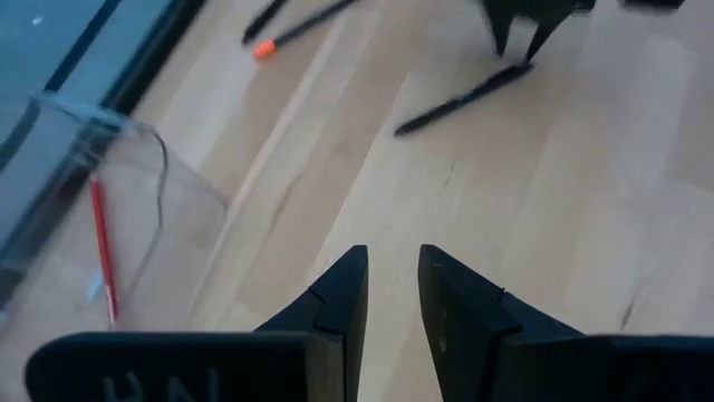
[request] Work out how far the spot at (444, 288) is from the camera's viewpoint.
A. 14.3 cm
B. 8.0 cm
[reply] B
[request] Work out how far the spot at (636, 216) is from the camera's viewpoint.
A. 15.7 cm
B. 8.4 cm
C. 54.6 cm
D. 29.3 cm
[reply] D
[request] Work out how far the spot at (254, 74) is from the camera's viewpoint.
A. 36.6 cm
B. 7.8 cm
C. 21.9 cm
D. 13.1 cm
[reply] A
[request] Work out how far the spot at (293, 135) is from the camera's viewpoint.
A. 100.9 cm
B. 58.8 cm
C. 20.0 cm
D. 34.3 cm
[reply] D
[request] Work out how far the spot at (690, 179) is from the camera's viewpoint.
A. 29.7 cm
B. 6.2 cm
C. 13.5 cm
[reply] A
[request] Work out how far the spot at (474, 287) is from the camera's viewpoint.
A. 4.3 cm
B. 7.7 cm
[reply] B
